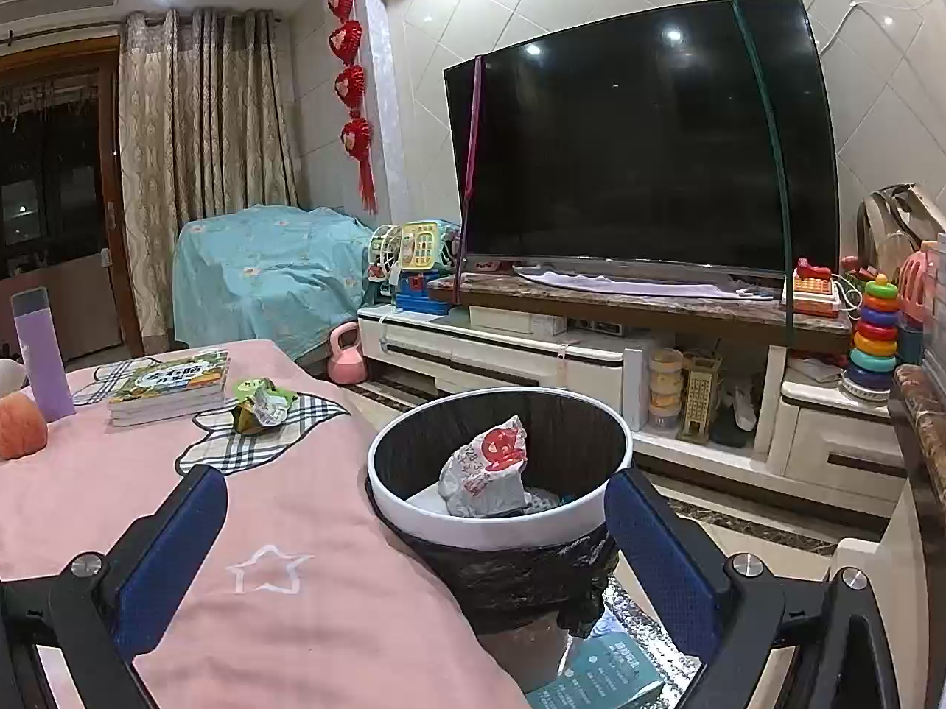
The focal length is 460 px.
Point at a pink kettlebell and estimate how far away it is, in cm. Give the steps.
Location: (345, 353)
Edges: (338, 326), (350, 385)
Span in pixels = sqrt((350 - 338)^2 + (385 - 326)^2) = 60 px
Physical span: about 25.3 cm
Depth = focal length * physical span / span in pixels = 460 * 25.3 / 60 = 194.0 cm
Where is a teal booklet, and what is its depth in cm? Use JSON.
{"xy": [594, 690], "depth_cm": 29.5}
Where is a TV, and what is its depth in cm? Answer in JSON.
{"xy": [638, 142], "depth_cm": 101.1}
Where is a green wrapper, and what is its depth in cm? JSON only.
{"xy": [259, 405], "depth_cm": 45.0}
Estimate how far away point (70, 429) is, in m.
0.47
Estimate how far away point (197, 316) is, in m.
2.03
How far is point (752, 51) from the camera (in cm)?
62.9
